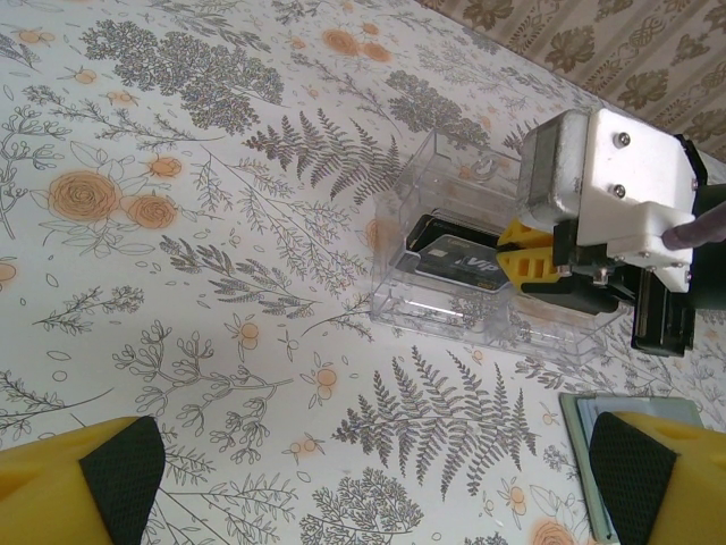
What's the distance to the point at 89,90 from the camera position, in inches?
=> Around 12.4 inches.
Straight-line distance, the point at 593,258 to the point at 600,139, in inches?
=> Around 1.8 inches.
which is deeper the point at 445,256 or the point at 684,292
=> The point at 445,256.
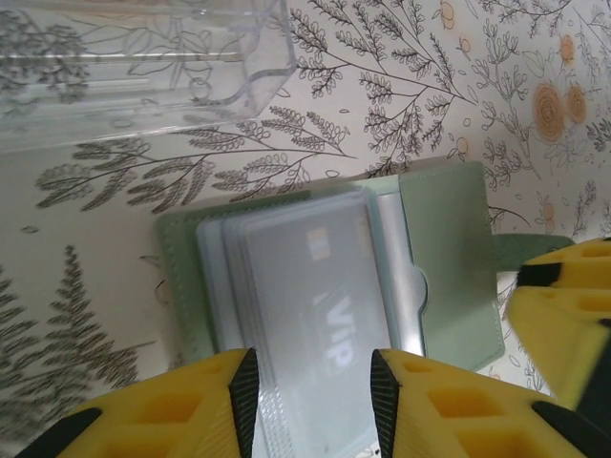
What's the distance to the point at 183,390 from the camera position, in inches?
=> Around 2.7 inches.
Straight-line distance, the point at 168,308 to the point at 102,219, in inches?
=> Around 1.3 inches.
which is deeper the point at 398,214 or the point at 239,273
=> The point at 398,214.
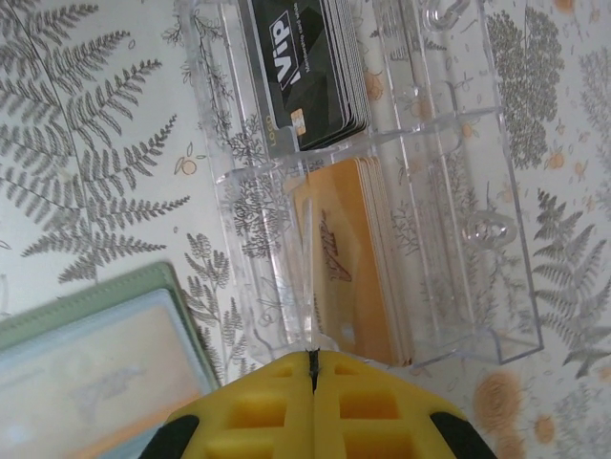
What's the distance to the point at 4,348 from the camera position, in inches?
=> Around 6.4 inches.
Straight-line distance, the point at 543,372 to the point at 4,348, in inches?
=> Around 13.5 inches.
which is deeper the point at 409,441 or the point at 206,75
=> The point at 206,75.
